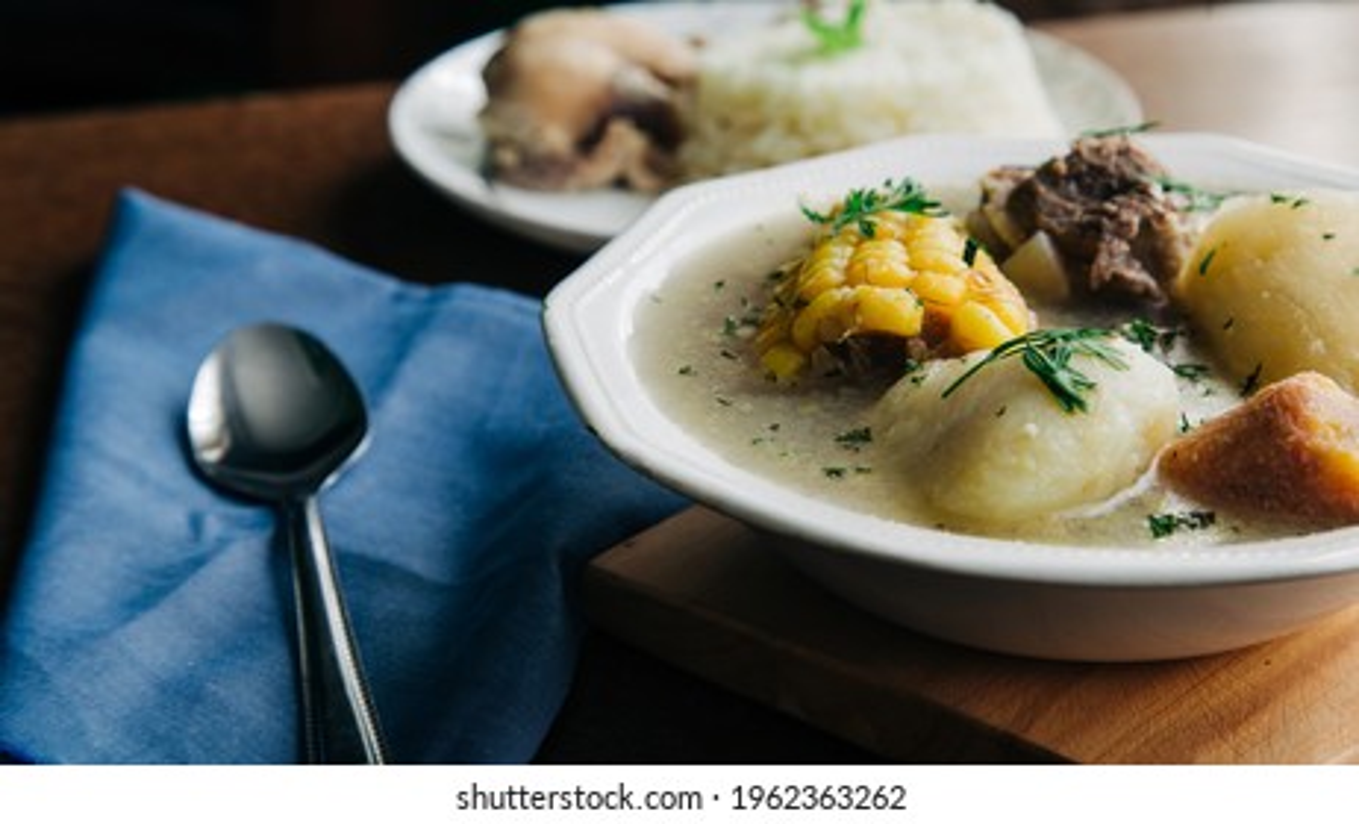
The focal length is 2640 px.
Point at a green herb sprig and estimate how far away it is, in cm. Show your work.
Pixel: (1054, 360)
Endpoints: (945, 389), (1125, 360)
Size in pixels = √((1125 - 945)² + (389 - 360)²) = 182 px
Actual size ≈ 3.9 cm
Depth = focal length × actual size / size in pixels = 2640 × 3.9 / 182 = 56.6 cm
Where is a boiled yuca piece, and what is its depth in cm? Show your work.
Pixel: (1025, 431)
Endpoints: (883, 448), (1178, 413)
Size in pixels = √((1178 - 883)² + (448 - 413)²) = 297 px
Actual size ≈ 6.4 cm
Depth = focal length × actual size / size in pixels = 2640 × 6.4 / 297 = 56.9 cm
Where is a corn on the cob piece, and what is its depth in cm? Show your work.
Pixel: (889, 286)
Endpoints: (772, 301), (1001, 275)
Size in pixels = √((1001 - 772)² + (301 - 275)²) = 230 px
Actual size ≈ 5.4 cm
Depth = focal length × actual size / size in pixels = 2640 × 5.4 / 230 = 62.0 cm
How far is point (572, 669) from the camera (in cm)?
62.9
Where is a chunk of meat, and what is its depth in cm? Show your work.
Pixel: (586, 101)
Endpoints: (480, 116), (686, 86)
Size in pixels = √((686 - 480)² + (116 - 86)²) = 208 px
Actual size ≈ 7.2 cm
Depth = focal length × actual size / size in pixels = 2640 × 7.2 / 208 = 91.4 cm
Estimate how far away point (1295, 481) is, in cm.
56.0
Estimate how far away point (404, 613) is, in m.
0.648
